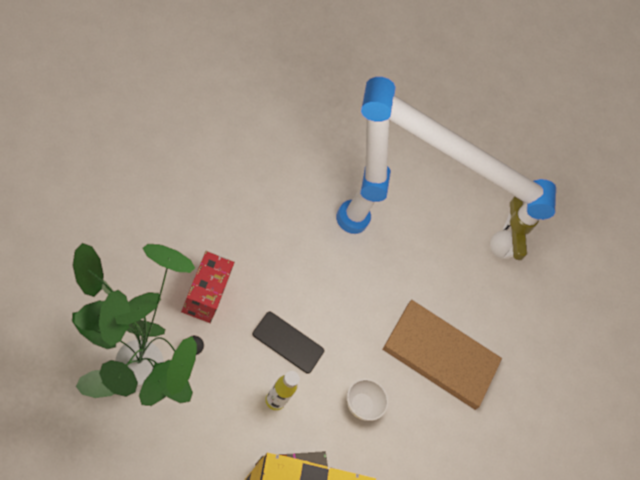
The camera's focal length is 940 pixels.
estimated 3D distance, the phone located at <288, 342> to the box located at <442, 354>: 36 centimetres.
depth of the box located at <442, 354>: 213 centimetres.
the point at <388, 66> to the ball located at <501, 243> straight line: 63 centimetres.
